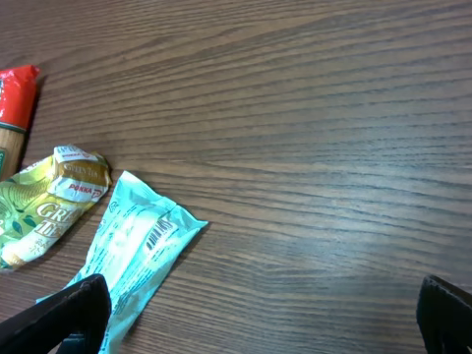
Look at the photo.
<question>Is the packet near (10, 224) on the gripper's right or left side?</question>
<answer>left</answer>
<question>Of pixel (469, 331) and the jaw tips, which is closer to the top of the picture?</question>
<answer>the jaw tips</answer>
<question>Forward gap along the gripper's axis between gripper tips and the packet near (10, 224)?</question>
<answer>approximately 14.2 centimeters</answer>
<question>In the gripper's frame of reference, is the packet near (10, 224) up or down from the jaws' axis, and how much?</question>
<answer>7.1 centimeters down</answer>
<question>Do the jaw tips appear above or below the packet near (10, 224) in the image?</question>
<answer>below</answer>
